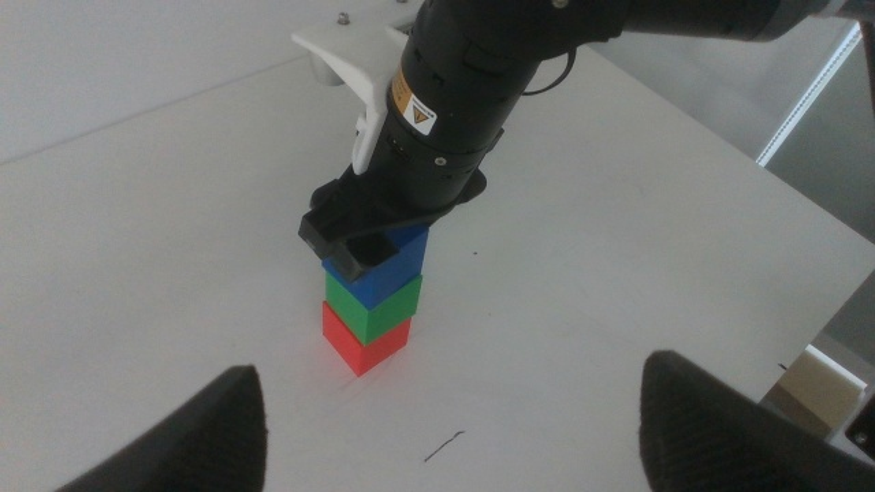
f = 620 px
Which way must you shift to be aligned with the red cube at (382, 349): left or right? left
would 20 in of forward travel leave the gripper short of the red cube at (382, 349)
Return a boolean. false
